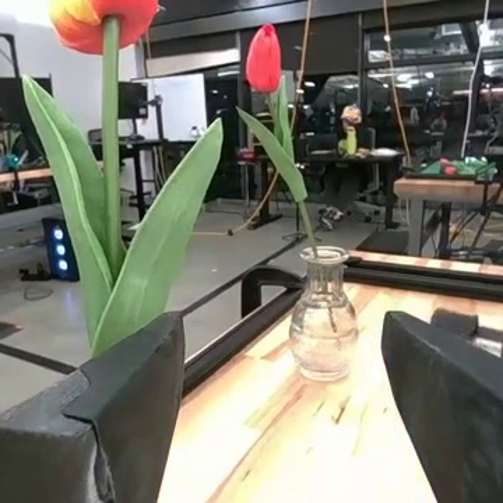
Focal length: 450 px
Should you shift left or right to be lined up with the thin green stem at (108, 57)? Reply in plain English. With the gripper as reference, the thin green stem at (108, 57) sits to the left.
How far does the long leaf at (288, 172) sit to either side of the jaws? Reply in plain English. The lateral offset of the long leaf at (288, 172) from the gripper fingertips is 3.0 cm to the right.
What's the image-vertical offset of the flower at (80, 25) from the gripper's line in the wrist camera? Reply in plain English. In the wrist view, the vertical jog that puts the tool tip in line with the flower at (80, 25) is 7.3 cm up.
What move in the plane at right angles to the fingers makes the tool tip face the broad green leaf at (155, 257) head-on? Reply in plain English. Centering the claw on the broad green leaf at (155, 257) means moving it 3.3 cm to the left and 1.4 cm up.
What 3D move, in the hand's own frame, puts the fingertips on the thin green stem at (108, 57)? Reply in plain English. Using the gripper's own axes, the move from the fingertips to the thin green stem at (108, 57) is 4.8 cm to the left, 6.4 cm up and 4.2 cm forward.
